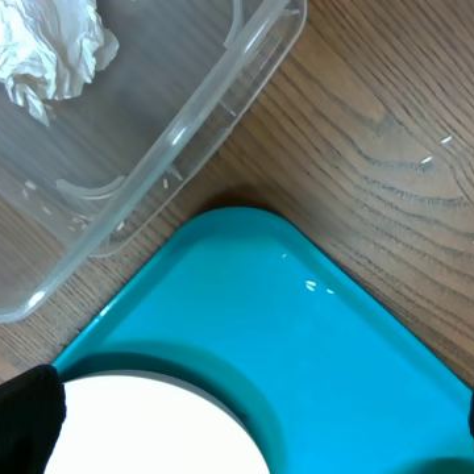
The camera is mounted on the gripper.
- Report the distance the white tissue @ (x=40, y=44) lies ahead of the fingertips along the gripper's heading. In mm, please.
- The white tissue @ (x=40, y=44) is 137mm ahead.
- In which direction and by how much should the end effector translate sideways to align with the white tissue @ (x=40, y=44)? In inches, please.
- Should be 4in to the left.
